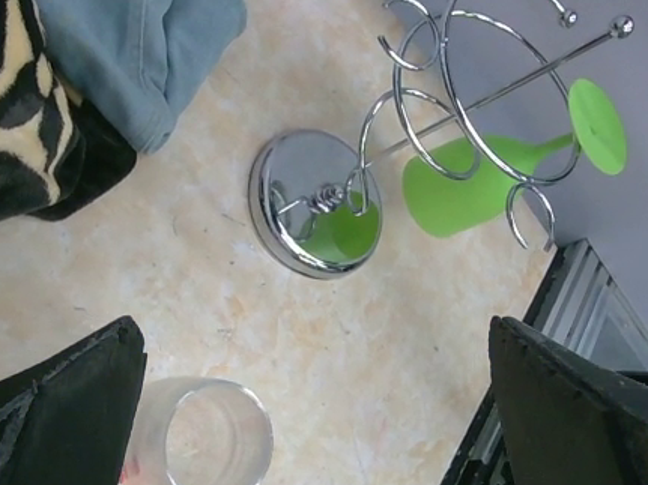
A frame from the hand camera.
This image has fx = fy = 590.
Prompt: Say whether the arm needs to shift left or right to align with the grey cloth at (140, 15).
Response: To center on the grey cloth, the arm must translate left.

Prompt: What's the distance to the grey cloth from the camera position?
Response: The distance from the camera to the grey cloth is 459 millimeters.

